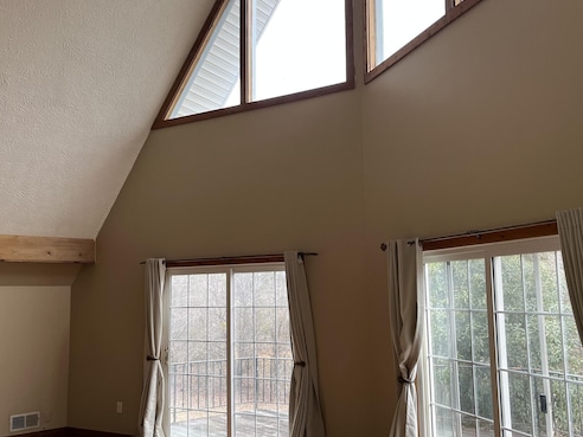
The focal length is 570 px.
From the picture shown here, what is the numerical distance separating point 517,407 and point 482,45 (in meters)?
2.20

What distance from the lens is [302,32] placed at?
5321 mm

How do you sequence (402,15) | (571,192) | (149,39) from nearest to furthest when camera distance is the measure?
(571,192), (402,15), (149,39)

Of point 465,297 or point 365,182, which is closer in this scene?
point 465,297

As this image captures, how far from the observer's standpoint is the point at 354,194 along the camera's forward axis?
4.81 metres

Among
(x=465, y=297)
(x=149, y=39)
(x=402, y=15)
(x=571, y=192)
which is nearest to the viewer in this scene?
(x=571, y=192)

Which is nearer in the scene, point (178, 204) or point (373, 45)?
point (373, 45)

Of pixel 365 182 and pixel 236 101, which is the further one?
pixel 236 101

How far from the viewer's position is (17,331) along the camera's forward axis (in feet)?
20.3

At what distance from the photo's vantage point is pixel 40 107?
5110 millimetres

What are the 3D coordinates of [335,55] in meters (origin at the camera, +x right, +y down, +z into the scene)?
(0.39, -1.45, 5.08)

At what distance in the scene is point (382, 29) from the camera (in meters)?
4.81

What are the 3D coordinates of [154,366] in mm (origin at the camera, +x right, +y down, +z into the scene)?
(-1365, 1477, 5661)

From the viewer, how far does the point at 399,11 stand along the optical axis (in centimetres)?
458

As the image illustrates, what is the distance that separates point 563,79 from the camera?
9.90 feet

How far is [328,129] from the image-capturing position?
4982mm

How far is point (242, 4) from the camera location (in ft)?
18.7

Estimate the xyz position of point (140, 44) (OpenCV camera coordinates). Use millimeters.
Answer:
(-1416, -1632, 5370)

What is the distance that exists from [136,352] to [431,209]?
356cm

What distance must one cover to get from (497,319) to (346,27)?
2865 mm

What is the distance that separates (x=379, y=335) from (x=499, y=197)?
1.65 meters

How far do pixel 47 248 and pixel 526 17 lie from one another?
16.5ft

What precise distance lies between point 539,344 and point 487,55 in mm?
1764
